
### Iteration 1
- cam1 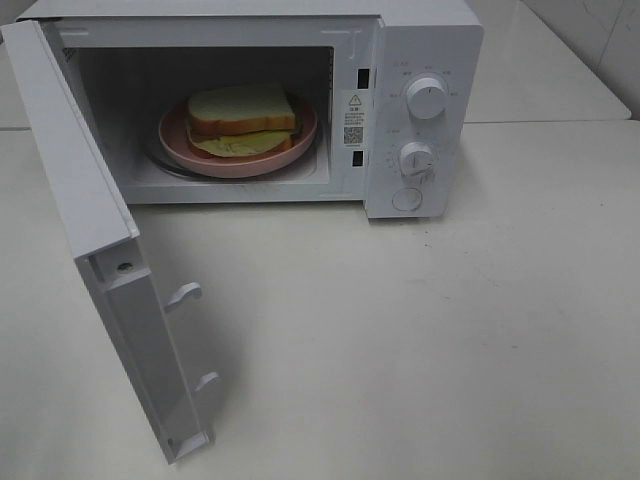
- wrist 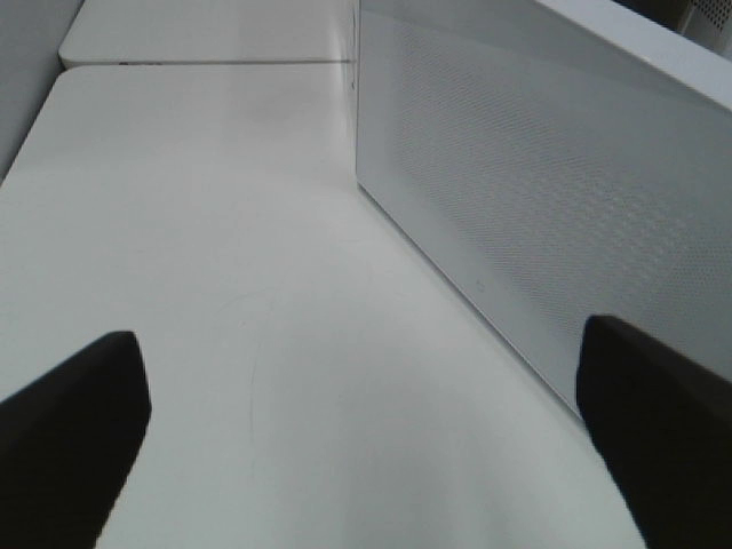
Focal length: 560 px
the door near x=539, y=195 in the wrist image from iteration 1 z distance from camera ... 34.4 centimeters

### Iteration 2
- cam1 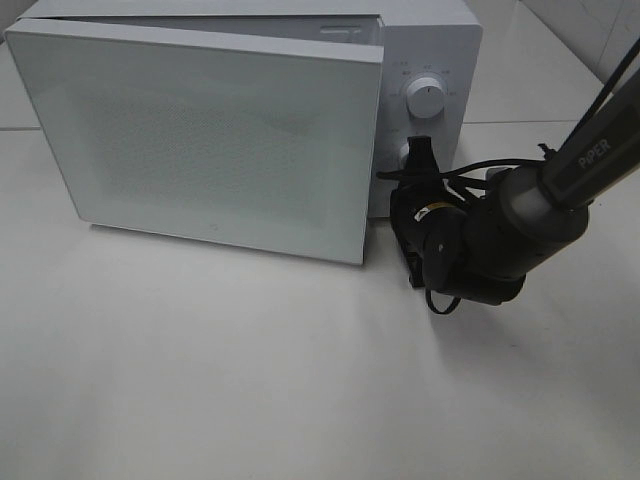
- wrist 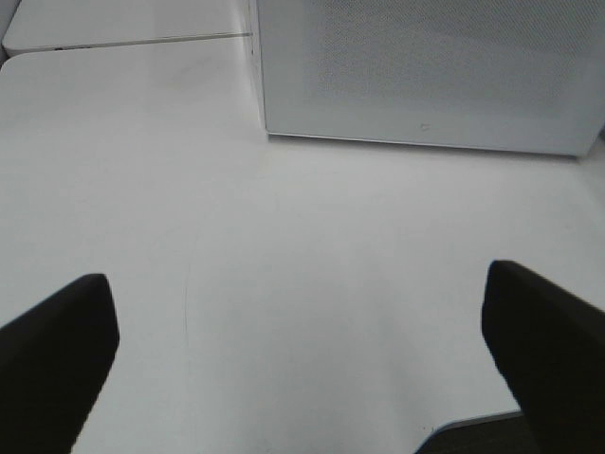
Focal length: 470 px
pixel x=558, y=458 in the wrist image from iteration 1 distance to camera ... 38.6 centimeters
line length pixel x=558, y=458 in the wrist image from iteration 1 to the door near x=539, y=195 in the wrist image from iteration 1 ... 18.2 centimeters
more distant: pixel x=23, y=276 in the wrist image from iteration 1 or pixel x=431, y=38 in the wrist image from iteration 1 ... pixel x=23, y=276 in the wrist image from iteration 1
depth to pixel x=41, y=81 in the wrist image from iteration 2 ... 60.9 centimeters
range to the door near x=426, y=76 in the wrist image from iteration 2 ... 45.1 centimeters
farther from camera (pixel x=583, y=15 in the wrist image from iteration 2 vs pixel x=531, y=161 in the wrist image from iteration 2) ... pixel x=531, y=161 in the wrist image from iteration 2
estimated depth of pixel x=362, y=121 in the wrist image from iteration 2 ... 50.5 centimeters
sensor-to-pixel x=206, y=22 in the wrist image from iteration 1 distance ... 77.7 centimeters
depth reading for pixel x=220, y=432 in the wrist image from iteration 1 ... 39.4 centimeters
